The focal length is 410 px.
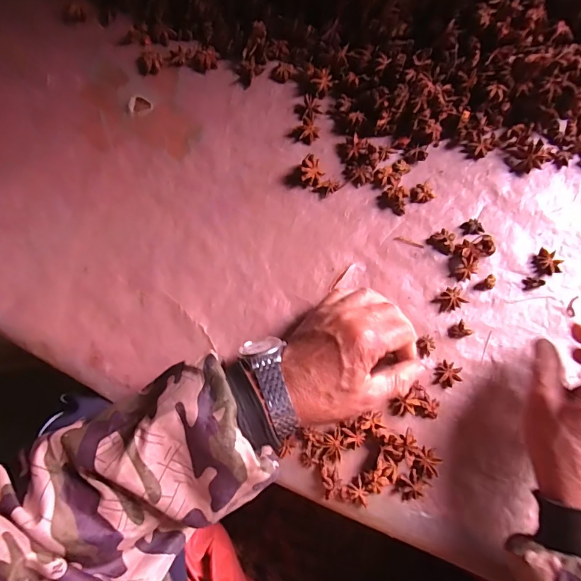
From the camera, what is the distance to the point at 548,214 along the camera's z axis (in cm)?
43.4

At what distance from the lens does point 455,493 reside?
360mm

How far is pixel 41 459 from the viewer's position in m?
0.29

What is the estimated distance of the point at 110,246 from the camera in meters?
0.42

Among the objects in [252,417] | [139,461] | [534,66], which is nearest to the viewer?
[139,461]

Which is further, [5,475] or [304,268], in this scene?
[304,268]

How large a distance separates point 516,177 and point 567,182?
0.182 feet

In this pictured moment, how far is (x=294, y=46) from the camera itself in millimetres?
467

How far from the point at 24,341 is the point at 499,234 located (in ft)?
1.57

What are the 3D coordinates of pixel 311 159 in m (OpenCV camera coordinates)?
(0.021, -0.133, 0.417)

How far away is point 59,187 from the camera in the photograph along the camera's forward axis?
0.43m

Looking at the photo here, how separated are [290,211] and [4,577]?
35.2 cm

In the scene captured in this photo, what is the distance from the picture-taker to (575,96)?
0.43m

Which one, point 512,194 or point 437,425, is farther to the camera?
point 512,194

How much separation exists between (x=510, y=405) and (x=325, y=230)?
0.788 feet

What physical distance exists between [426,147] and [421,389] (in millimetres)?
261

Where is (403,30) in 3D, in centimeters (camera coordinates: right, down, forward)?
(12.2, -28.1, 44.4)

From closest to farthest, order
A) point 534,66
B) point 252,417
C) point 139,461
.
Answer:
point 139,461 < point 252,417 < point 534,66

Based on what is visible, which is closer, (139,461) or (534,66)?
(139,461)

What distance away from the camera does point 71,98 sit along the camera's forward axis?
0.46 metres

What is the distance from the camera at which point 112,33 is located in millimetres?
475

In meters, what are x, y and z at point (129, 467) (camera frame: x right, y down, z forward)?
(-0.107, 0.117, 0.273)

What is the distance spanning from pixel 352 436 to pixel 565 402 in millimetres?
167
